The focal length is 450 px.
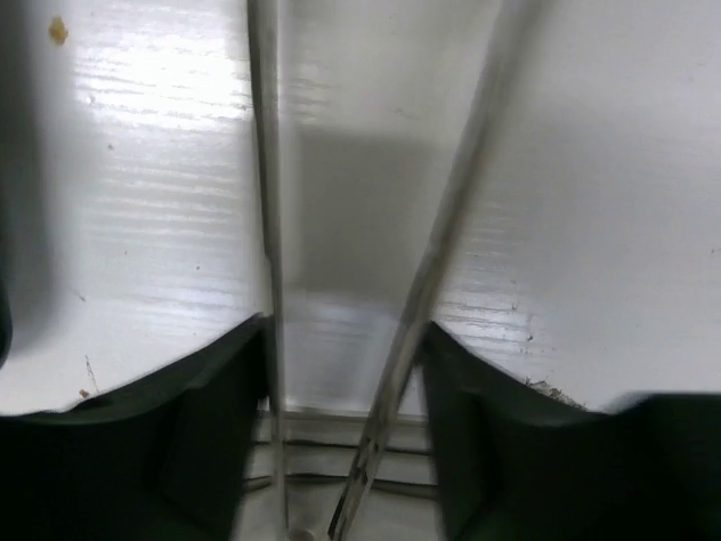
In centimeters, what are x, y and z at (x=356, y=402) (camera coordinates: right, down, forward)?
(-0.2, 5.0, 17.0)

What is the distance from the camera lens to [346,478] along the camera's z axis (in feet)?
0.564

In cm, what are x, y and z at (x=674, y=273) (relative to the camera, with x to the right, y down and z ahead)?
(10.5, 0.1, 14.8)

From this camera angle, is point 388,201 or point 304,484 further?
point 304,484

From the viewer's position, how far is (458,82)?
123 millimetres

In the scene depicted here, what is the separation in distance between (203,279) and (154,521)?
8.6cm

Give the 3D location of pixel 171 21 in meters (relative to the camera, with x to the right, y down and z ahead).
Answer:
(-0.049, -0.065, 0.116)

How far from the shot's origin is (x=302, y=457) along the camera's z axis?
0.553 ft

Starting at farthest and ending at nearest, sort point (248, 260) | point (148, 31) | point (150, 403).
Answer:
point (248, 260), point (148, 31), point (150, 403)

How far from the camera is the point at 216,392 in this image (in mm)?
98

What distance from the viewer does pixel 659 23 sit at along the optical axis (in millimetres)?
117

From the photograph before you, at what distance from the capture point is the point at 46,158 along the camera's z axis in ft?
0.426

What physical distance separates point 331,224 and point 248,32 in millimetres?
57

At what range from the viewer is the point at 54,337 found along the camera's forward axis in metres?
0.156

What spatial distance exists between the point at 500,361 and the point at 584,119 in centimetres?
8.5

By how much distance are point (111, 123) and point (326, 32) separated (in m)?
0.066

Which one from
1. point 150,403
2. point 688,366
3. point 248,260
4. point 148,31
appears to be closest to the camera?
point 150,403

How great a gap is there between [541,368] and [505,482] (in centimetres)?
11.4

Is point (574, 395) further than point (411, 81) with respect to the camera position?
Yes

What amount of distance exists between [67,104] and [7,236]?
4.9 cm

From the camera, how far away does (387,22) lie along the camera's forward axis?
116mm

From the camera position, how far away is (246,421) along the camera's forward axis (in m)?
0.123

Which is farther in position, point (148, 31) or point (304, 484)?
point (304, 484)
